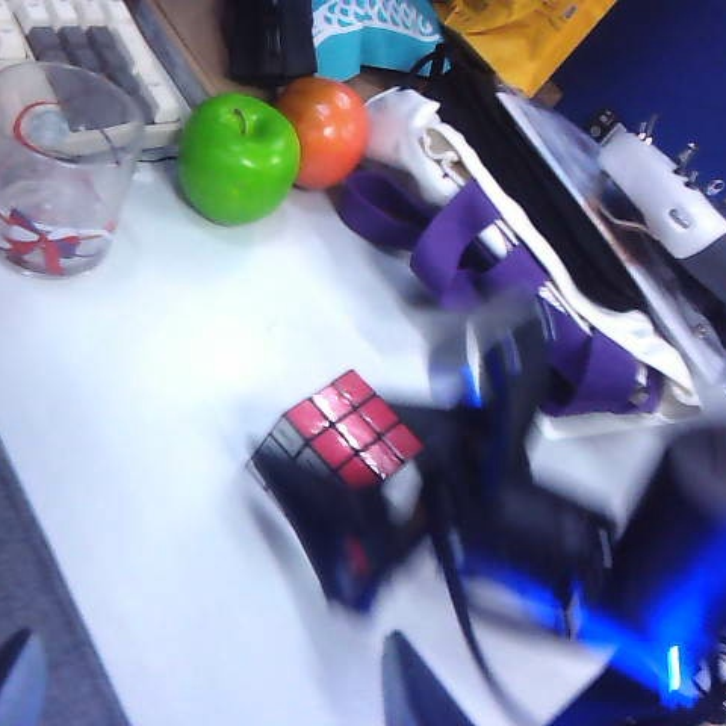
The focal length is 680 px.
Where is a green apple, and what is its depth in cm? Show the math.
Position in the image: (238, 144)
Edges: (208, 216), (264, 103)
Apparent size = sqrt((264 - 208)^2 + (216 - 103)^2) = 126 px
Real size ≈ 8.1 cm
Depth = focal length * real size / apparent size = 680 * 8.1 / 126 = 43.7 cm
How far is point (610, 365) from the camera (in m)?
0.462
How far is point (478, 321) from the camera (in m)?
0.260
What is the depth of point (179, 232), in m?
0.457
